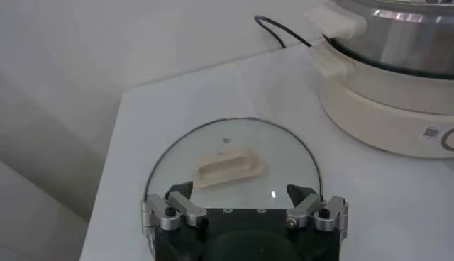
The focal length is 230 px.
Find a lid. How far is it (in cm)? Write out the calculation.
Pixel: (265, 157)
Opposite edges: (157, 163), (316, 163)
Apparent size = 316 - 157 = 159 px
Physical size: about 26.9 cm
Distance = focal length * physical size / apparent size = 230 * 26.9 / 159 = 38.9 cm
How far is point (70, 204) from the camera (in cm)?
84.1
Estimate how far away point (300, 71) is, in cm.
54.5
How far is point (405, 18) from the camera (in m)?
0.23
